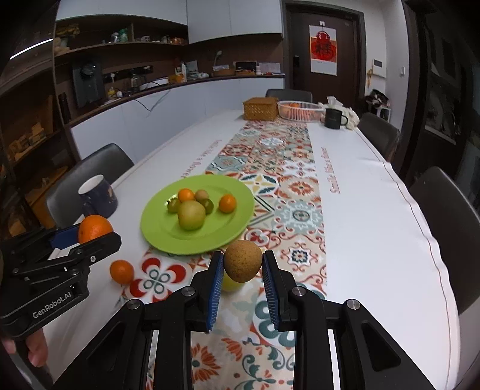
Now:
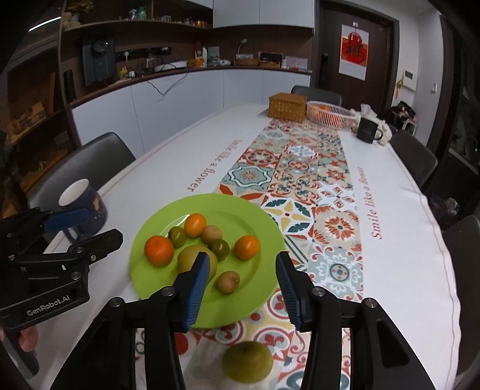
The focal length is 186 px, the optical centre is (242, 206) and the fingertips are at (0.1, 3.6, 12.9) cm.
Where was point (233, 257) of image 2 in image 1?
[218, 212]
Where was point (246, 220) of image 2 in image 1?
[226, 188]
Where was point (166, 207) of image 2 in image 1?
[164, 189]
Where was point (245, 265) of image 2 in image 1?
[226, 216]
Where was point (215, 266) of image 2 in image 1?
[204, 218]
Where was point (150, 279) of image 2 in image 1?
[156, 231]
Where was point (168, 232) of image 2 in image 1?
[167, 202]
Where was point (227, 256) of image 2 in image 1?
[213, 211]
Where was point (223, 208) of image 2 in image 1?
[208, 183]
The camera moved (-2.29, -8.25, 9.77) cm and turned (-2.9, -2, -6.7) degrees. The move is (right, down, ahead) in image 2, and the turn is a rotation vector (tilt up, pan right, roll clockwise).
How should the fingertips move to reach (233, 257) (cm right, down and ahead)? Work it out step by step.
Same point in image 1: (218, 212)
Lens distortion: small
Without the rotation = (218, 212) rotated by (2.9, 2, 6.7) degrees = (225, 200)
Shift in y = 200 - 257 = -57 px
Pixels from centre = 200 - 206 = -6 px
Depth = (focal length * move down - pixels from centre * move ahead) / shift = (186 * (-8.25) - (-6) * 9.77) / (-57) = (-1534.5 - (-58.62)) / (-57) = -1475.88 / (-57) = 25.9 cm
Right of the camera: about -1.4 cm
Down from the camera: about 7.3 cm
Offset = (right, down, depth) - fingertips = (-1.4, 7.3, 25.9) - (0.1, 3.6, 12.9) = (-1.5, 3.7, 13.0) cm
Between the fingers? no
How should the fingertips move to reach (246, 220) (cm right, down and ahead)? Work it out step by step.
Same point in image 1: (226, 188)
Lens distortion: small
Without the rotation = (226, 188) rotated by (2.9, 2, 6.7) degrees = (235, 177)
Shift in y = 177 - 220 = -43 px
Pixels from centre = 177 - 206 = -29 px
Depth = (focal length * move down - pixels from centre * move ahead) / shift = (186 * (-8.25) - (-29) * 9.77) / (-43) = (-1534.5 - (-283.33)) / (-43) = -1251.17 / (-43) = 29.1 cm
Right of the camera = (x - centre x) * depth / focal length = (246 - 242) * 29.1 / 186 = 0.6 cm
Down from the camera = (y - centre y) * depth / focal length = (220 - 206) * 29.1 / 186 = 2.2 cm
Offset = (right, down, depth) - fingertips = (0.6, 2.2, 29.1) - (0.1, 3.6, 12.9) = (0.5, -1.4, 16.2) cm
Between the fingers? no
